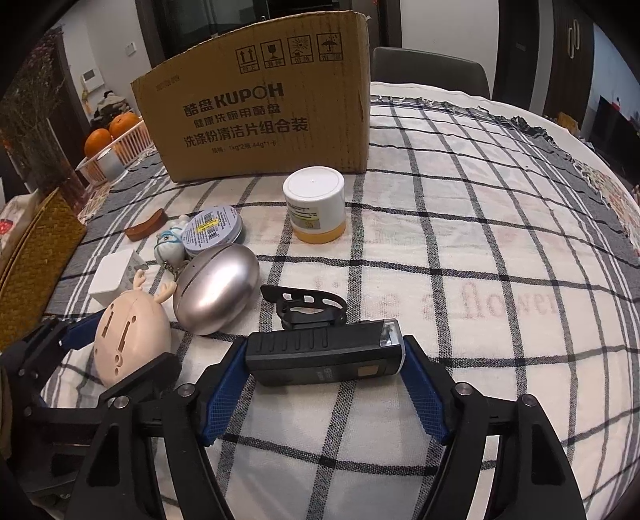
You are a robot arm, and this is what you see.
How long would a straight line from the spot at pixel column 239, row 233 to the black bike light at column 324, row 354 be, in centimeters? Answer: about 11 cm
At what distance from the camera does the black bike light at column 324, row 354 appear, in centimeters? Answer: about 10 cm
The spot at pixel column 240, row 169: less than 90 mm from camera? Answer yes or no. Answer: no
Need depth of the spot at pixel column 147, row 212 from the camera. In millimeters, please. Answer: about 233 mm
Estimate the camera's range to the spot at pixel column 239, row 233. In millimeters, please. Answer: about 169 mm
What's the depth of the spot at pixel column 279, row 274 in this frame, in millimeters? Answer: about 158 mm
